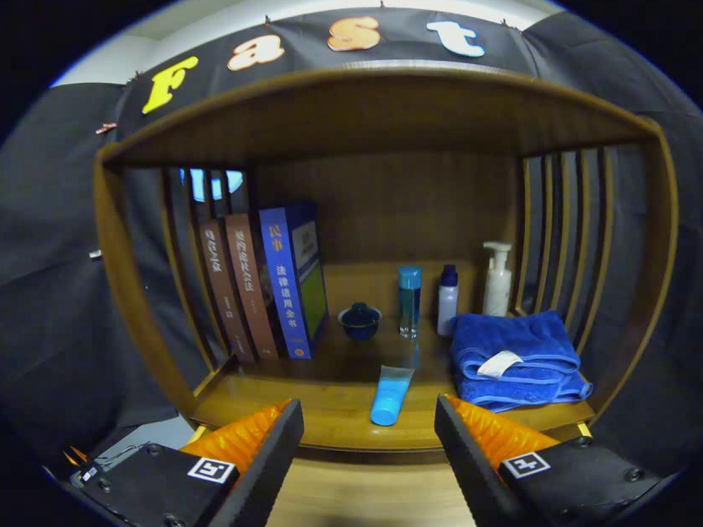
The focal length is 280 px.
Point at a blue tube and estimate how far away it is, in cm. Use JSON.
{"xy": [393, 382], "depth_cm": 34.5}
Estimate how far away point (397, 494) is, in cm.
22.9
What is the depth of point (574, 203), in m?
0.294
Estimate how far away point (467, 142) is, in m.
0.348
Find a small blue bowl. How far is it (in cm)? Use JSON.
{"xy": [359, 318], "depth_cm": 45.8}
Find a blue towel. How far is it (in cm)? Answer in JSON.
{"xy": [540, 379], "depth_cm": 25.9}
